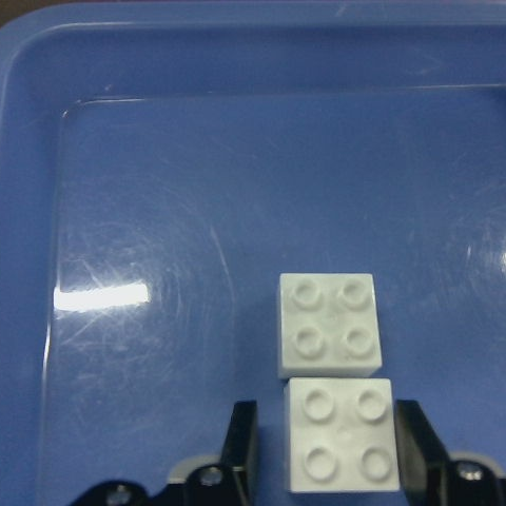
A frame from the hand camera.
- Is the blue tray at x=162, y=157 within a radius of 5.4 cm around the gripper fingertips?
- Nope.
